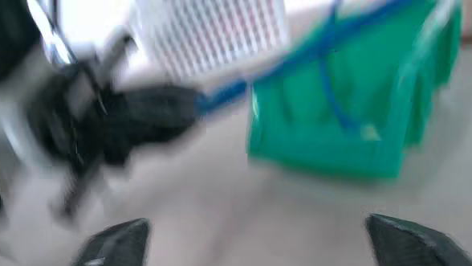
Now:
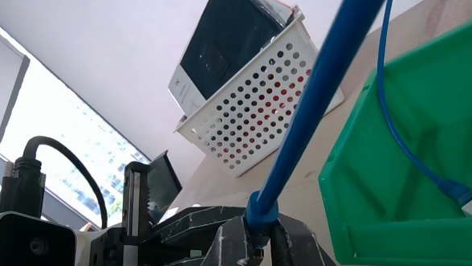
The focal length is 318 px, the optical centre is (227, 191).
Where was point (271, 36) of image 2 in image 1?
out of view
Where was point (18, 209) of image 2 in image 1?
out of view
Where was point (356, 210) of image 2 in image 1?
[274, 121]
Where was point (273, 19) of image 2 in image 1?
out of view
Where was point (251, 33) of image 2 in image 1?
out of view
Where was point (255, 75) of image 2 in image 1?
out of view
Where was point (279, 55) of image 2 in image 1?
out of view
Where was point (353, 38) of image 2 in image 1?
on the gripper
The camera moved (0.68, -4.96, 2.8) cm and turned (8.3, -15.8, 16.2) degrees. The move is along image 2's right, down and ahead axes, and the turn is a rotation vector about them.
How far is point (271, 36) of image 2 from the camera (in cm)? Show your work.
In image 1: out of view, so can't triangulate
Depth: about 45.7 cm
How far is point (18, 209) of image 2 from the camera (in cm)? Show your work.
In image 1: out of view, so can't triangulate
Depth: about 15.7 cm
